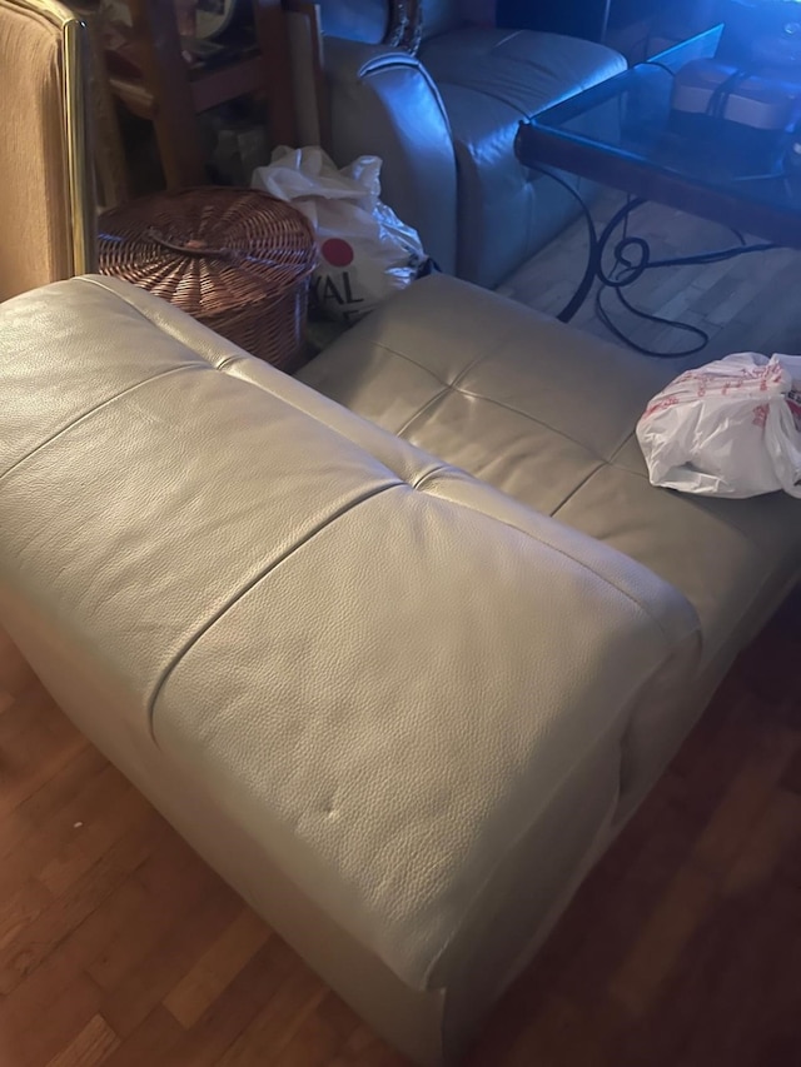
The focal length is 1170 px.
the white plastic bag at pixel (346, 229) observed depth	2.17 m
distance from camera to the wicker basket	1.93 m
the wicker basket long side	0.37 m
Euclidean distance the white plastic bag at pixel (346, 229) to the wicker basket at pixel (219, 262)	0.33 m
